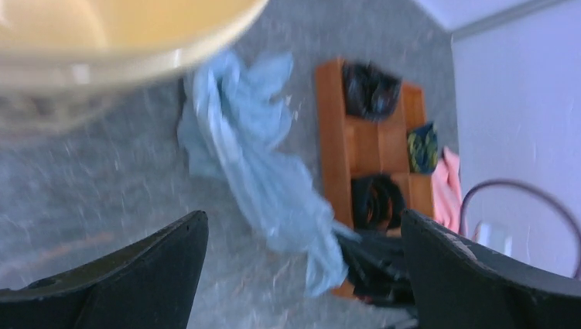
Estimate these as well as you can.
Operator: How far off is point x=146, y=143 from whoever took this picture? A rough figure will do.
Robot: about 338 mm
Operator: How far off is point x=146, y=93 from whoever took this picture? A rough figure will do.
Robot: about 343 mm
Operator: How far off is point x=7, y=110 from whoever took this picture? A rough figure will do.
Robot: about 271 mm
